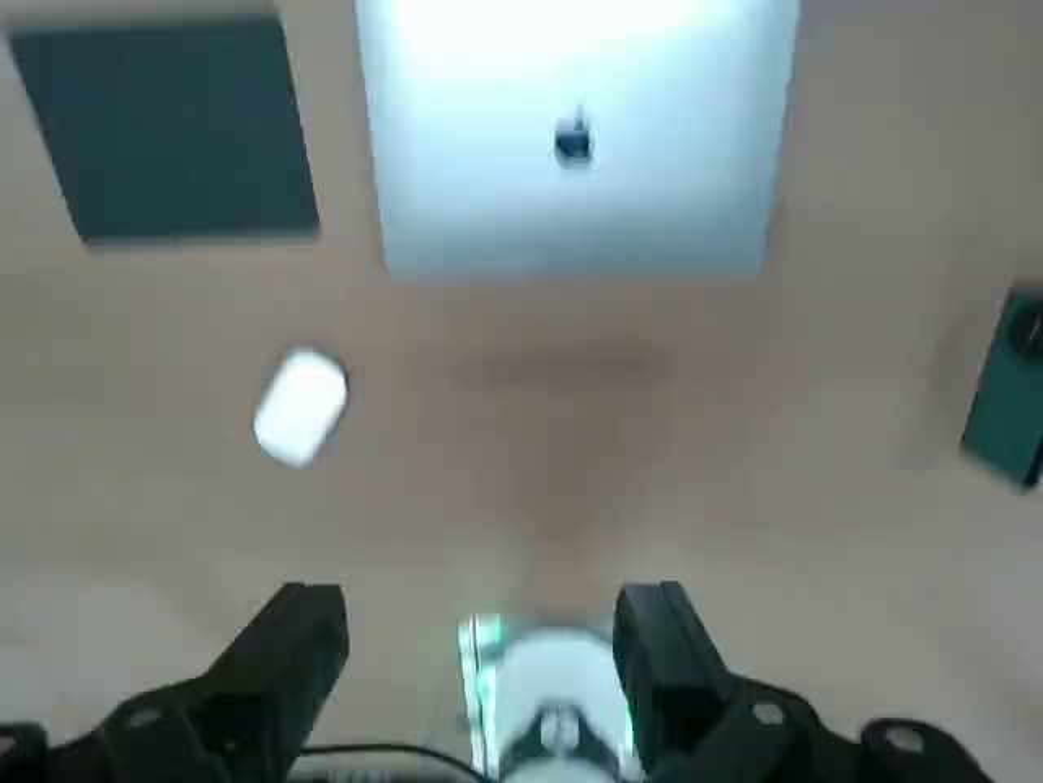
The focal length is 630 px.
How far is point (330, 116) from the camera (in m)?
0.477
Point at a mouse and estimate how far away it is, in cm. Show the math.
Position in the image: (302, 408)
Opposite edges: (267, 388), (334, 425)
Size in the image = sqrt((334 - 267)**2 + (425 - 388)**2) = 77 px
Actual size ~ 6.7 cm
Distance from the camera = focal length * actual size / size in the image = 630 * 6.7 / 77 = 54.8 cm
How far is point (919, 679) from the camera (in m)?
0.709
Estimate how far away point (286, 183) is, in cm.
49.9
